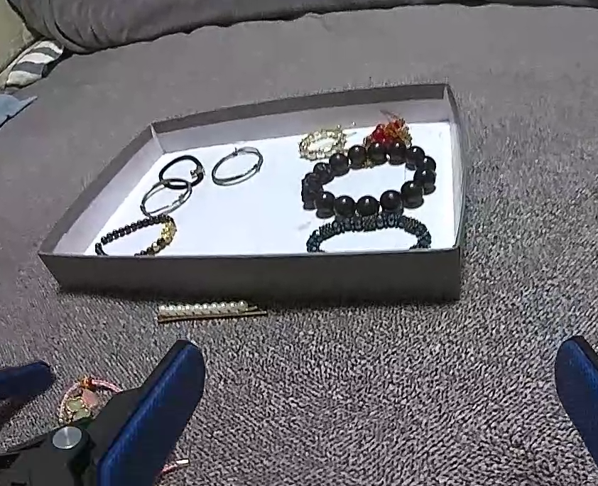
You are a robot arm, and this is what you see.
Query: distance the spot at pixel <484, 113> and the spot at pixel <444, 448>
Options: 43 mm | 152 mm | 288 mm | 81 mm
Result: 288 mm
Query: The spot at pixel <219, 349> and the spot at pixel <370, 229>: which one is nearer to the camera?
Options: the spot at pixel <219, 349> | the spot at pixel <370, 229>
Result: the spot at pixel <219, 349>
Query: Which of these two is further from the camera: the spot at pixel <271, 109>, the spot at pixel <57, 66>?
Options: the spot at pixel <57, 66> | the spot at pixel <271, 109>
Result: the spot at pixel <57, 66>
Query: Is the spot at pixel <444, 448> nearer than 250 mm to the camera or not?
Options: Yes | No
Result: Yes
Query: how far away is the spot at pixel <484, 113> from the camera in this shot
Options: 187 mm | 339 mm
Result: 339 mm
